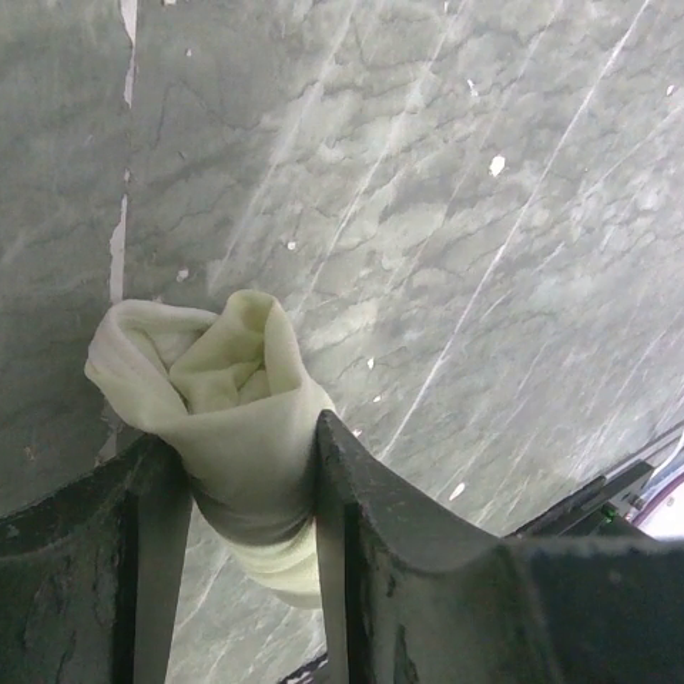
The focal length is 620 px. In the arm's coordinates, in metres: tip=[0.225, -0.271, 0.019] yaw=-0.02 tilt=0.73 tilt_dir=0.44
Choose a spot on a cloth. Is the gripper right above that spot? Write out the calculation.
Cloth: at (198, 374)
Where the gripper would land: (224, 396)
Offset right in the picture ≈ -0.015 m
Offset up in the picture ≈ 0.023 m
Picture right, in the arm's axes = (cos(yaw), sin(yaw)) = (cos(-0.02), sin(-0.02)) = (1.000, -0.020)
Picture up, in the arm's axes = (-sin(yaw), cos(yaw)) = (0.020, 1.000)
Move = offset right × picture right + offset up × picture up = -0.015 × (1.000, -0.020) + 0.023 × (0.020, 1.000) = (-0.015, 0.023) m
New position = tip + move = (0.225, -0.271) + (-0.015, 0.023) = (0.210, -0.248) m
Distance to move = √((-0.015)² + 0.023²) = 0.027 m
Lined up (within 0.02 m)? 0.027 ≥ 0.02, so no
